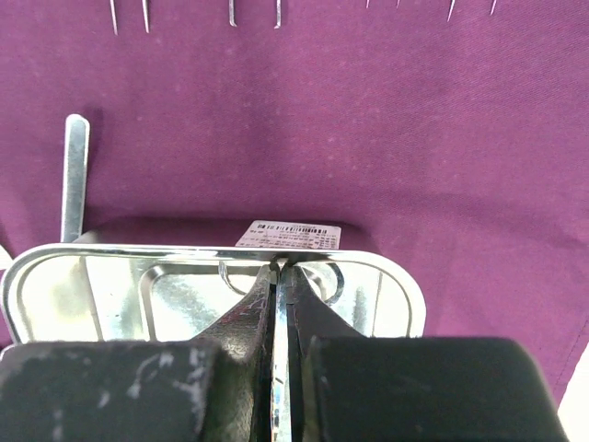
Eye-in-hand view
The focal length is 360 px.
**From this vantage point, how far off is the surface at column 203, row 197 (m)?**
The scene depth at the surface at column 203, row 197 is 0.162 metres.

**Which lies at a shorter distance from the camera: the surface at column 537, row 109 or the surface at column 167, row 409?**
The surface at column 537, row 109 and the surface at column 167, row 409 differ in depth, and the closer of them is the surface at column 167, row 409.

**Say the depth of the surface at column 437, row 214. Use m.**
The photo places the surface at column 437, row 214 at a depth of 0.165 metres.

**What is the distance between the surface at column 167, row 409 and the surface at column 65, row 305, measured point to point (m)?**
Taking depth into account, the surface at column 167, row 409 and the surface at column 65, row 305 are 0.162 metres apart.

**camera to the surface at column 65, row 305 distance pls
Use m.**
Along the camera's viewing axis, the surface at column 65, row 305 is 0.161 metres out.

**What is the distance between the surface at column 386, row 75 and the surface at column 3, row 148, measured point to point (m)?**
Between the surface at column 386, row 75 and the surface at column 3, row 148, the distance is 0.165 metres.

